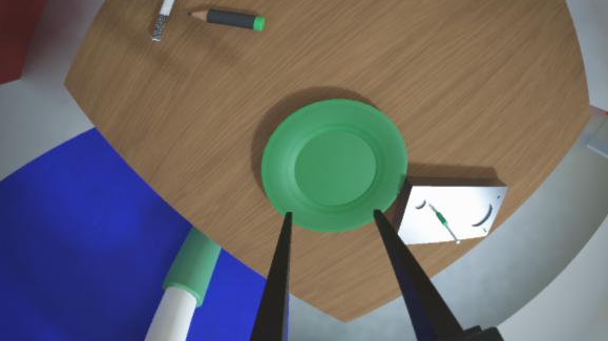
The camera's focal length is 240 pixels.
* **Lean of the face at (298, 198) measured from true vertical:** 68°
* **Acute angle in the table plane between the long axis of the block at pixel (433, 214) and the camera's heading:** 85°
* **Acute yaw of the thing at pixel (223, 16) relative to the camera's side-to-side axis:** 15°
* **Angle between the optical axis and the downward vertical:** 26°
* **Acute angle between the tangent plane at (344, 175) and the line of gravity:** 90°
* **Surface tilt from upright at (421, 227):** 90°
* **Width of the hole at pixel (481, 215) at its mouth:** 2 inches
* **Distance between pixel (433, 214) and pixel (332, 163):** 6 inches
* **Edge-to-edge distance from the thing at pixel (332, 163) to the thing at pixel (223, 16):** 4 inches
